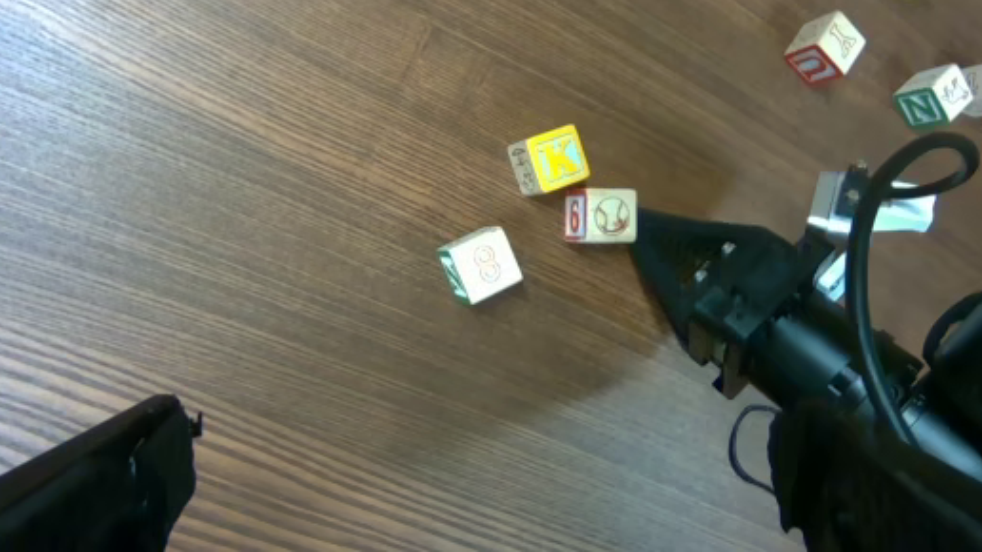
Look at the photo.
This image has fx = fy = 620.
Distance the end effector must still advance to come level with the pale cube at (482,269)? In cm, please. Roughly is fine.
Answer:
19 cm
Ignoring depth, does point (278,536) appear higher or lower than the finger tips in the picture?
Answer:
Lower
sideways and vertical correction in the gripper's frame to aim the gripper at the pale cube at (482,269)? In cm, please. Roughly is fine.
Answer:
1 cm left, then 9 cm down
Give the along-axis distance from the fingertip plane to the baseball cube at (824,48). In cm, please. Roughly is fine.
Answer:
32 cm
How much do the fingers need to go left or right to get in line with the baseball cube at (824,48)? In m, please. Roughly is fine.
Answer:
0.21 m right
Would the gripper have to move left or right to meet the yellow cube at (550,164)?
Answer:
Right
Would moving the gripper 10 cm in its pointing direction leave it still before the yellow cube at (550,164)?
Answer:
Yes
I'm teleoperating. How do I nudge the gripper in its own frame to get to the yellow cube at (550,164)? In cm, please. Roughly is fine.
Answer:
3 cm right, then 5 cm down, then 23 cm forward
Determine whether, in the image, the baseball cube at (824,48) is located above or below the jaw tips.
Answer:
Above
